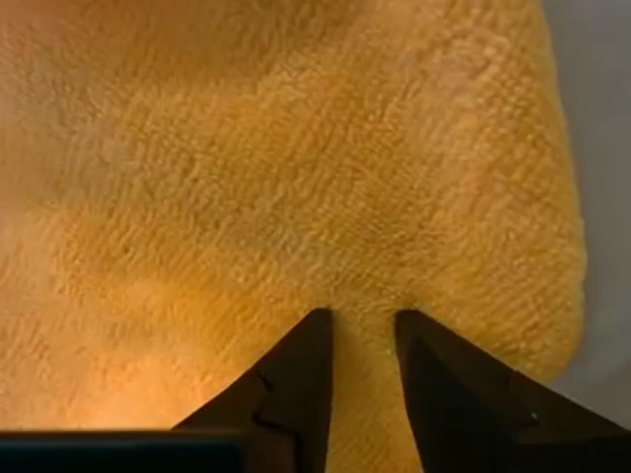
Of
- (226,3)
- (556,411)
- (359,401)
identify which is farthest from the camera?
(359,401)

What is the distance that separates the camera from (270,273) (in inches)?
3.99

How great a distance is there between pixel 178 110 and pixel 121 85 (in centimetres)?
1.2

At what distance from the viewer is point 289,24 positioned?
8.8 centimetres

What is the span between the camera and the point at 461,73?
0.08 m

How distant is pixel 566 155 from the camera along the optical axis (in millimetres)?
86

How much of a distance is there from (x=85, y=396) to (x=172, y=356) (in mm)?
25

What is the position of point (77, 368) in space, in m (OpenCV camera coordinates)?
(-0.055, 0.031, 0.113)

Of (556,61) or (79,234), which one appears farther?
(79,234)

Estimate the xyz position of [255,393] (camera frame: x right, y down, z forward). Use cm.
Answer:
(-0.8, 2.1, 6.6)

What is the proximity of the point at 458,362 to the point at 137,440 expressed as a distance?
0.06 meters

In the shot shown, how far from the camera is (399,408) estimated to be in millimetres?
107

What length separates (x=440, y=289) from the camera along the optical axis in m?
0.10

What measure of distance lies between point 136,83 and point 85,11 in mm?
15

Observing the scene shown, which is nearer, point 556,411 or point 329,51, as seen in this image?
point 556,411

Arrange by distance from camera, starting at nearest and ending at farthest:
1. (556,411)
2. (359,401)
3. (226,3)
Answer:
(556,411), (226,3), (359,401)

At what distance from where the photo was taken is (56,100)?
0.10 meters

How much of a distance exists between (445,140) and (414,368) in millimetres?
42

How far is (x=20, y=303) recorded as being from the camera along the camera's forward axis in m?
0.11

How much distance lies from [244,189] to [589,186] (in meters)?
0.07

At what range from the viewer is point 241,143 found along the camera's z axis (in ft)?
0.31

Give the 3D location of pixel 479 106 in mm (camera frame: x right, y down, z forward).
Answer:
(29, -23, 85)
